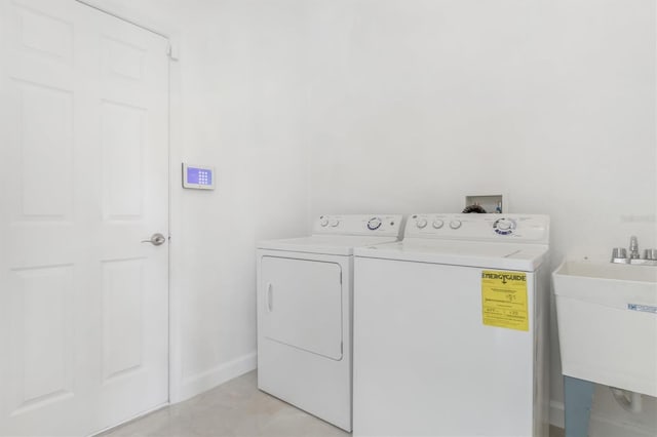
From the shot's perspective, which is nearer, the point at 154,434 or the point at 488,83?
the point at 154,434

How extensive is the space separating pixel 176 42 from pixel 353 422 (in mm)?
2233

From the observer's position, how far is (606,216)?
165 cm

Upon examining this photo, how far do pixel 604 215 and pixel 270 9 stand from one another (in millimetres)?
2497

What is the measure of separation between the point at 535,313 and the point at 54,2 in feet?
7.84

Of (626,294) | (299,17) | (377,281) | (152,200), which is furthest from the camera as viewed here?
(299,17)

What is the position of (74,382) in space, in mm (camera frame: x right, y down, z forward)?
(-1188, 766, 1592)

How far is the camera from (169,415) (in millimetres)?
1813

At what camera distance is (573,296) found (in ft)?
4.09

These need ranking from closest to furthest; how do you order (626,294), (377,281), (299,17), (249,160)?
(626,294)
(377,281)
(249,160)
(299,17)

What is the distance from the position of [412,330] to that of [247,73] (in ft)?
6.48

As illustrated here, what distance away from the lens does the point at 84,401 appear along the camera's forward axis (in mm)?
1624

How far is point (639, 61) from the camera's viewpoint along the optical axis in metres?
1.59

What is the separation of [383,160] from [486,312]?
140 centimetres

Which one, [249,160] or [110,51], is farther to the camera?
[249,160]

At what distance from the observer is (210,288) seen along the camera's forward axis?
2.12 m

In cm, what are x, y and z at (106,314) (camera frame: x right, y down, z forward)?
(-111, 48, 170)

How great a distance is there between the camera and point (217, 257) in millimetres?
2160

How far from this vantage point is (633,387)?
1176 mm

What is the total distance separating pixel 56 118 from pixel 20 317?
0.88 meters

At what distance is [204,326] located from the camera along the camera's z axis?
6.85ft

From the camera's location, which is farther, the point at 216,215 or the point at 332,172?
the point at 332,172

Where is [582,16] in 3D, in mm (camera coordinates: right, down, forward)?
(1274, -1012, 1707)
